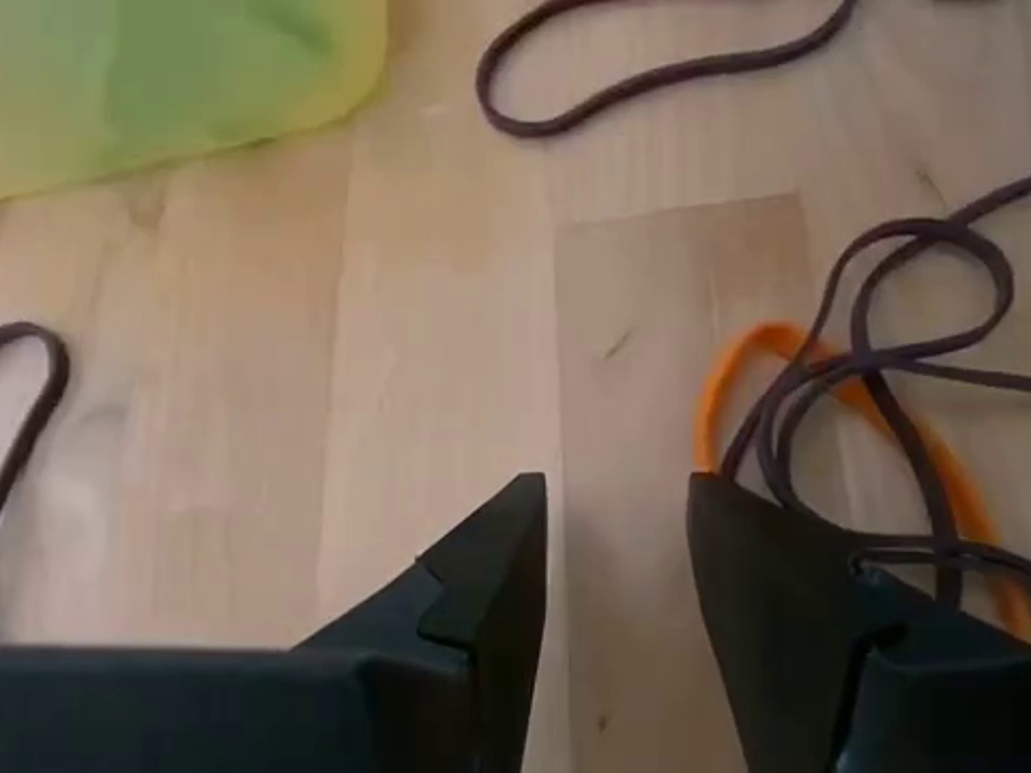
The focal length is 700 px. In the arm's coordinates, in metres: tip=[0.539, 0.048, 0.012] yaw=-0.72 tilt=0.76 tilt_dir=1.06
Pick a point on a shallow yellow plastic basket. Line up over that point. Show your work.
Shallow yellow plastic basket: pixel (35, 95)
Going straight down, the gripper lands at: (631, 527)
Gap right in the image ≈ -0.114 m
Gap up in the image ≈ 0.085 m
Image right, in the arm's axes = (cos(yaw), sin(yaw)) = (cos(-0.72), sin(-0.72)) = (0.752, -0.659)
Image up, in the arm's axes = (-sin(yaw), cos(yaw)) = (0.659, 0.752)
Move = gap right × image right + gap up × image up = -0.114 × (0.752, -0.659) + 0.085 × (0.659, 0.752) = (-0.030, 0.139) m
Goal = tip + move = (0.539, 0.048) + (-0.030, 0.139) = (0.509, 0.187) m
Length of the move = √((-0.030)² + 0.139²) = 0.142 m
Lined up before the move (within 0.02 m)? 0.142 ≥ 0.02, so no
